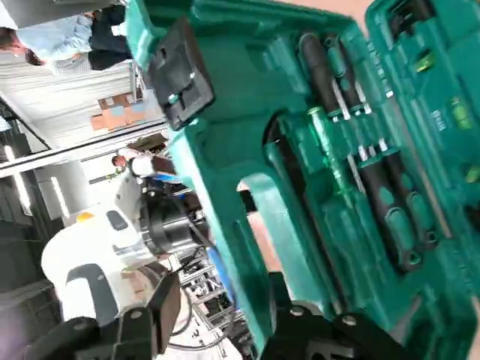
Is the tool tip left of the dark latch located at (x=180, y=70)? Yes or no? no
